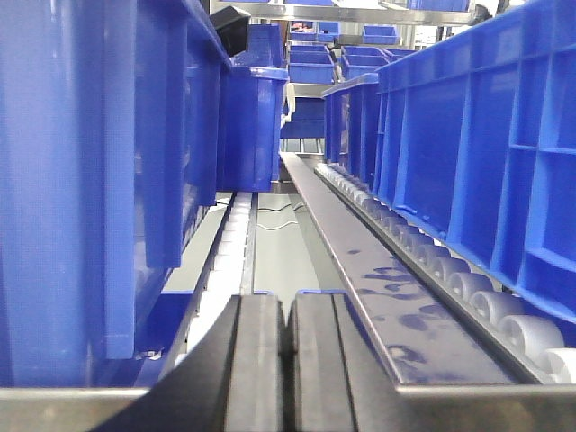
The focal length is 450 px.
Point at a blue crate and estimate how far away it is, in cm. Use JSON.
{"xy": [250, 92], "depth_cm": 63.7}
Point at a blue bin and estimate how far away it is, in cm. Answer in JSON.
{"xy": [94, 220], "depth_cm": 17.7}
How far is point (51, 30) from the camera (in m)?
0.142
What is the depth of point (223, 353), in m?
0.084
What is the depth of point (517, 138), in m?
0.250
